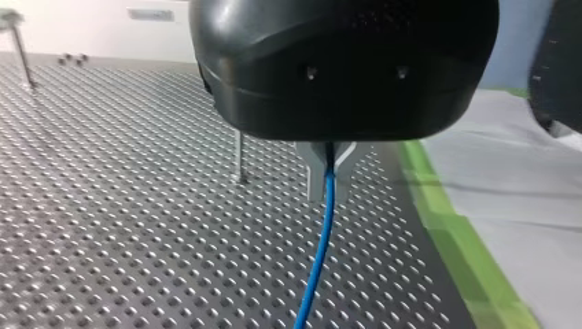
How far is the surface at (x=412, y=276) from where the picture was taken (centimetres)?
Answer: 36.6 centimetres.
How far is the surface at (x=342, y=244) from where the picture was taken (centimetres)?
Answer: 39.5 centimetres.
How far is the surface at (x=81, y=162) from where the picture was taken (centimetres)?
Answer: 48.3 centimetres.
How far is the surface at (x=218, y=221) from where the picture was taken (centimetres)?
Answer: 41.4 centimetres.
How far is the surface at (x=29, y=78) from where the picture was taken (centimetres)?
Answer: 64.8 centimetres.
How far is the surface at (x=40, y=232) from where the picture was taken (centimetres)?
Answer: 37.8 centimetres.
